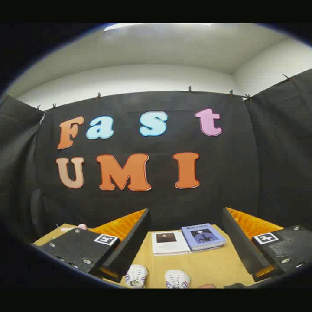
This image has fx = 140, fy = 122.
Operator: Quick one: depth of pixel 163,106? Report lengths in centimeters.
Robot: Around 95.0 cm.
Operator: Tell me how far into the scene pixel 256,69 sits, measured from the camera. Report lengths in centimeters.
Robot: Around 99.2 cm.
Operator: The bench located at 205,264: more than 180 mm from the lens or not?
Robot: Yes.
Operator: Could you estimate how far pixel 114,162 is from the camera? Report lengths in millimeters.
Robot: Around 915 mm.
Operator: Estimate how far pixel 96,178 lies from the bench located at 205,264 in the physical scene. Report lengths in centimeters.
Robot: Around 86.1 cm.
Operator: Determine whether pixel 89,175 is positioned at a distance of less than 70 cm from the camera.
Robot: No.
